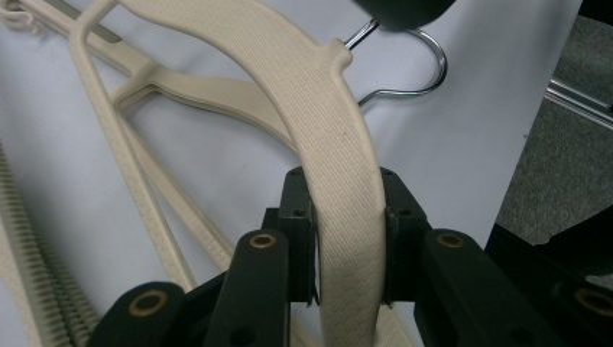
> Pixel x=243, y=330 or pixel x=165, y=33: which one is nearer the camera?
pixel x=243, y=330
> Of the two, pixel x=156, y=182 and pixel x=431, y=61, which one is farther back?
pixel x=431, y=61
> Less than 3.2cm from the camera: is that where pixel x=366, y=206 is? (yes/no)
no
> Could you estimate how far pixel x=437, y=197 is from the camera? Give it in centimeters. Digits only.
13.6
> distance camera pixel x=152, y=221
Give it in centimeters. Digits only.
10.8
> Q: distance between pixel x=431, y=61 and pixel x=243, y=330? Give it in centimeters. Digits only.
16.3
